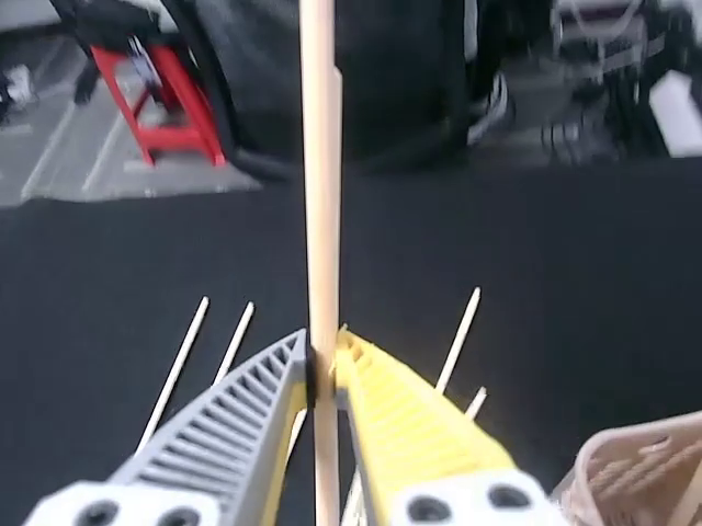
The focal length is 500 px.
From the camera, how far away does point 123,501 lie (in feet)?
0.236

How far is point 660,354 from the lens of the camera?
0.339m

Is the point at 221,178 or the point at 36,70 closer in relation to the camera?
the point at 221,178

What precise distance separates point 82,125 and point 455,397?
1753 mm

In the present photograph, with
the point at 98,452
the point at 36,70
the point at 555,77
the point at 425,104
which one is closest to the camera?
the point at 98,452

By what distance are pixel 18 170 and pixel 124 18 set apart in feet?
2.685

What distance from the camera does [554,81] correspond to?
4.551ft

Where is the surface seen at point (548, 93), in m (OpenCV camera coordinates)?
(0.573, -0.445, 1.366)

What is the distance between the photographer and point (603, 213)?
0.407 meters

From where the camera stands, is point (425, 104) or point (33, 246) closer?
point (33, 246)

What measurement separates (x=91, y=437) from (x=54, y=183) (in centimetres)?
143.8

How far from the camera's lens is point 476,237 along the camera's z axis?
16.28 inches

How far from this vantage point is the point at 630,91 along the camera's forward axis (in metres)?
1.312

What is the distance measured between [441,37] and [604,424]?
597mm

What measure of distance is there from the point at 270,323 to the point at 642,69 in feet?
4.547

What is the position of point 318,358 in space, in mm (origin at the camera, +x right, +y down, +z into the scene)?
(-5, 26, 128)

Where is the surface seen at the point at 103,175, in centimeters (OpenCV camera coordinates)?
(-72.9, -25.1, 155.2)

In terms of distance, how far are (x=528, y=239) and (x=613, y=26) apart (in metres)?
1.390

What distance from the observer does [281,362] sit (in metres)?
0.121

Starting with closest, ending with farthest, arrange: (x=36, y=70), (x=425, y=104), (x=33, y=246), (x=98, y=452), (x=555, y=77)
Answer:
1. (x=98, y=452)
2. (x=33, y=246)
3. (x=425, y=104)
4. (x=555, y=77)
5. (x=36, y=70)

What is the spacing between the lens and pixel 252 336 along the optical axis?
0.395 metres

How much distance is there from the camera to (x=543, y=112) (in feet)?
4.369

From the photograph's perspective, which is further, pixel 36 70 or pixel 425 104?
pixel 36 70
